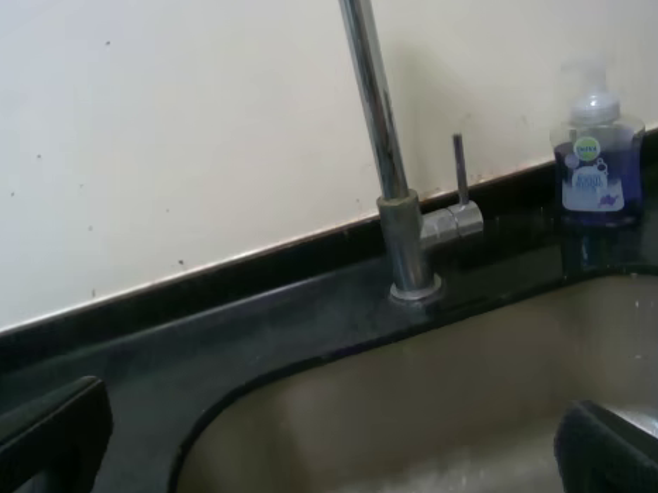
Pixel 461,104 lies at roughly 485 millimetres from the camera.
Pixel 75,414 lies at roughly 84 millimetres from the camera.
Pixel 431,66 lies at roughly 467 millimetres from the camera.
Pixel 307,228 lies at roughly 504 millimetres from the camera.
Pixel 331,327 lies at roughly 420 millimetres from the camera.
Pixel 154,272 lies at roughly 499 millimetres from the camera.
